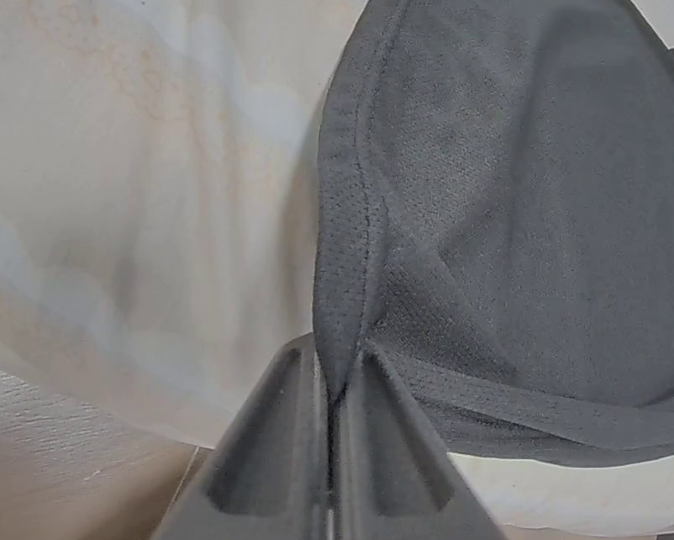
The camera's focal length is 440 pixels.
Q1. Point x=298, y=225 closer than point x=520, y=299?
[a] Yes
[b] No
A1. a

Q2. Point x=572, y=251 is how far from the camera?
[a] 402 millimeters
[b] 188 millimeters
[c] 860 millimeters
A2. b

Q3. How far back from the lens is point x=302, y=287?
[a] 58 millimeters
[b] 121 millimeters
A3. b

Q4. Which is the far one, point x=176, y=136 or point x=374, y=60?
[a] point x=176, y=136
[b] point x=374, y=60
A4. b

